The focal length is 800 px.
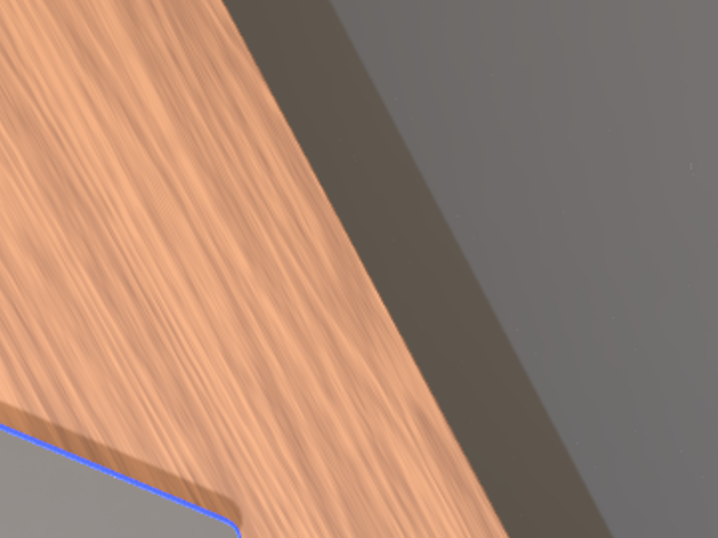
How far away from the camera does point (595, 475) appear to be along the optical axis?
0.641 metres

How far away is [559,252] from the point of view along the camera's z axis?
554mm

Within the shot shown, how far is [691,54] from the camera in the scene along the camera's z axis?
16.30 inches

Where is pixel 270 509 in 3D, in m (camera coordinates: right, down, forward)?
(-0.040, 0.108, 0.356)

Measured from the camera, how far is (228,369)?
0.358 meters

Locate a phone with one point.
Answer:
(2, 529)

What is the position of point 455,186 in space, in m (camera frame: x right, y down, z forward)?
(0.070, -0.061, 0.608)

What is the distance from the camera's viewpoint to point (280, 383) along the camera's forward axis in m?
0.367

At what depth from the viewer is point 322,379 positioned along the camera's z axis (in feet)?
1.237

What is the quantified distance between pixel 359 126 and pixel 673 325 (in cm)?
29.2

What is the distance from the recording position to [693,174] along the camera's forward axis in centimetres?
44.5

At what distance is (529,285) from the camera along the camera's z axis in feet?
1.954
